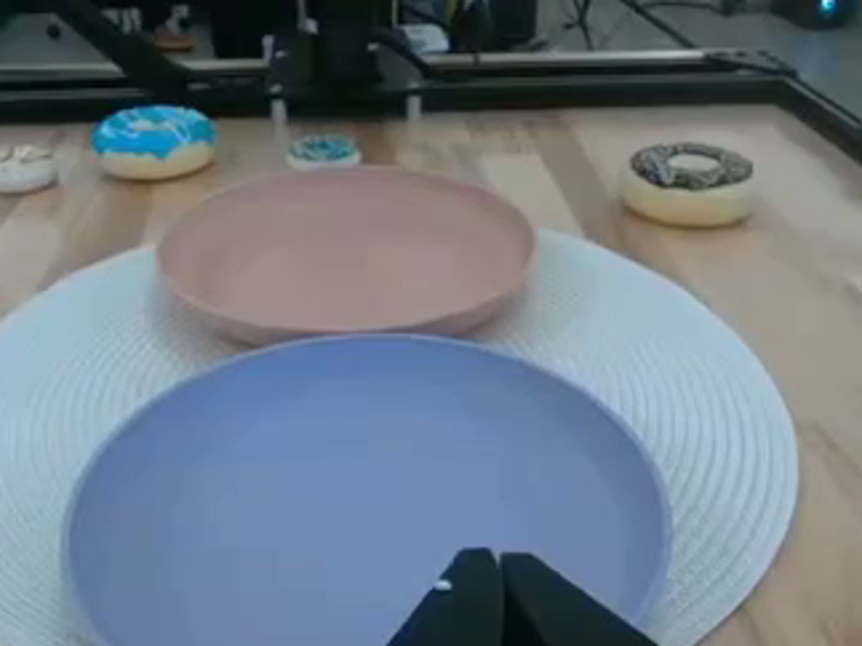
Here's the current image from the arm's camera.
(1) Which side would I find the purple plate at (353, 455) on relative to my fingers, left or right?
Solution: left
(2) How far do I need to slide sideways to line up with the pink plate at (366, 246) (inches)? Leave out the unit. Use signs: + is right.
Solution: -1.4
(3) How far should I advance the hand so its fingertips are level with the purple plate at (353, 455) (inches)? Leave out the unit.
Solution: 8.3
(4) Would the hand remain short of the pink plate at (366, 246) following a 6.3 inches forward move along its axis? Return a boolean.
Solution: true
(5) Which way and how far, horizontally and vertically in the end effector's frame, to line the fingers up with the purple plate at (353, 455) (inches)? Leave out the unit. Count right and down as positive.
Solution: -1.3, 2.6
